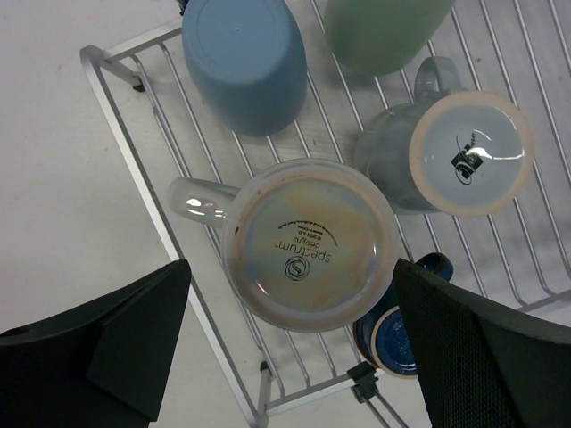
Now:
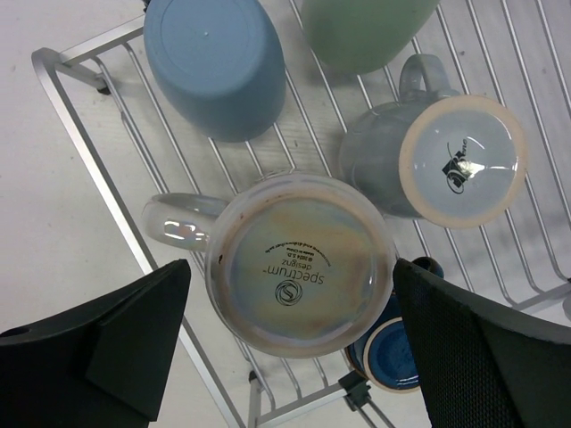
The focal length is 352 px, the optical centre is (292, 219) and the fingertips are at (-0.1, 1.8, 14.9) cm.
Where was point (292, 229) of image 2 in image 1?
[303, 208]
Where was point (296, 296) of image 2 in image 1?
[304, 272]
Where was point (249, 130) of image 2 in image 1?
[270, 124]
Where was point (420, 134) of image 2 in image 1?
[430, 127]
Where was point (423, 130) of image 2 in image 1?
[432, 123]
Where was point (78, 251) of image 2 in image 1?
[106, 236]
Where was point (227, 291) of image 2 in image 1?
[241, 261]
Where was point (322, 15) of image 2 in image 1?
[341, 16]
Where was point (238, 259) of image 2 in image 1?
[252, 232]
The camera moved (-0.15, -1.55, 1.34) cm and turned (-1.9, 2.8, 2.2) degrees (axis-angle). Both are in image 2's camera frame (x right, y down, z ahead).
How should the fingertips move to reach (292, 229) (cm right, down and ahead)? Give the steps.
Same point in image 1: (303, 208)
Lens distortion: small
Corrected for the turn = (303, 208) rotated by (1.9, -2.8, -2.2) degrees = (285, 196)
Parallax in y = 196 − 229 = -33 px
Pixels from centre = 196 − 219 = -23 px
Depth = (focal length × move down − pixels from centre × move ahead) / parallax = (352 × (-1.55) − (-23) × 1.34) / (-33) = (-545.6 − (-30.82)) / (-33) = -514.78 / (-33) = 15.6 cm
Right of the camera = (x − centre x) × depth / focal length = (292 − 292) × 15.6 / 352 = 0.0 cm
Down from the camera = (y − centre y) × depth / focal length = (229 − 219) × 15.6 / 352 = 0.4 cm
From the fingertips = (right, down, depth) − fingertips = (0.0, 0.4, 15.6) − (-0.1, 1.8, 14.9) = (0.1, -1.4, 0.7) cm
Is that point where the fingertips would close? maybe
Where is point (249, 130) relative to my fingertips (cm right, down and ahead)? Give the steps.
Same point in image 1: (270, 124)
Lens distortion: small
Corrected for the turn = (270, 124) rotated by (1.9, -2.8, -2.2) degrees = (248, 112)
Parallax in y = 112 − 130 = -18 px
Pixels from centre = 112 − 219 = -107 px
Depth = (focal length × move down − pixels from centre × move ahead) / parallax = (352 × (-1.55) − (-107) × 1.34) / (-18) = (-545.6 − (-143.38)) / (-18) = -402.22 / (-18) = 22.3 cm
Right of the camera = (x − centre x) × depth / focal length = (249 − 292) × 22.3 / 352 = -2.7 cm
Down from the camera = (y − centre y) × depth / focal length = (130 − 219) × 22.3 / 352 = -5.6 cm
From the fingertips = (right, down, depth) − fingertips = (-2.7, -5.6, 22.3) − (-0.1, 1.8, 14.9) = (-2.6, -7.4, 7.4) cm
Is that point where the fingertips would close? no
